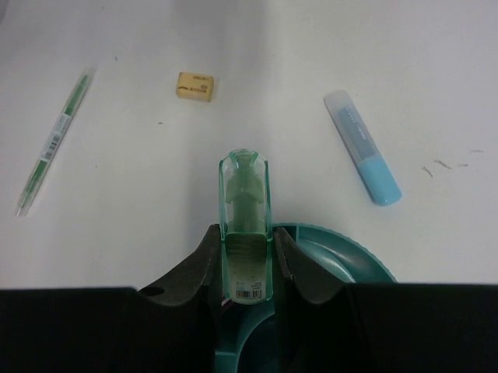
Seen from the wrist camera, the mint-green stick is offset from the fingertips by 19.0 centimeters left.
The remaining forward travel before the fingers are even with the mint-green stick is 12.2 centimeters.
